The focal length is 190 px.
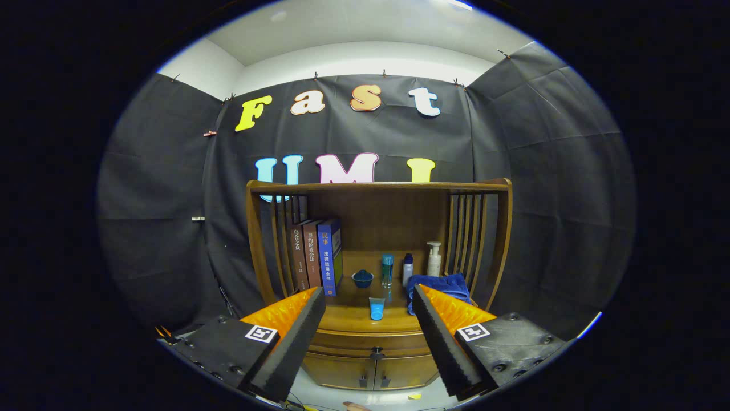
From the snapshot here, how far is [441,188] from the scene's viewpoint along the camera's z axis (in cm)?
33.6

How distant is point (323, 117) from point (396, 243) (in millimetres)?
970

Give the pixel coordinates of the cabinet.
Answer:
[370, 365]

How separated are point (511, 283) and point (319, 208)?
3.485 feet

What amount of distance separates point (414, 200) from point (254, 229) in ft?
1.78

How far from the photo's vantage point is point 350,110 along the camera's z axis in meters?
1.02

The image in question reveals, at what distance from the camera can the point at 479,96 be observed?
898 millimetres

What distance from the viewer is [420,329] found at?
35.4cm

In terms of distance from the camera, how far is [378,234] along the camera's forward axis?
2.271ft

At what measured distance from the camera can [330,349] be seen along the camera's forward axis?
0.35m

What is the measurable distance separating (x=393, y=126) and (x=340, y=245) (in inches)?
33.84

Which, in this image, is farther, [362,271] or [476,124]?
[476,124]

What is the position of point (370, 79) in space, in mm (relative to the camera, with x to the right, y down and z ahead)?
(12, -1097, 1006)

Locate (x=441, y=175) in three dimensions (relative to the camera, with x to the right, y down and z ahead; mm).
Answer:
(423, -254, 1025)

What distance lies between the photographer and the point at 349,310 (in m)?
0.46

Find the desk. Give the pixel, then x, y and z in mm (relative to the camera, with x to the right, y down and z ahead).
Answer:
[348,317], at (-56, 320, 424)

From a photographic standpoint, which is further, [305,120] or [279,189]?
[305,120]

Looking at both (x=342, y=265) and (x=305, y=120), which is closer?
(x=342, y=265)

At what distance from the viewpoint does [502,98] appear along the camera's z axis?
0.70 m
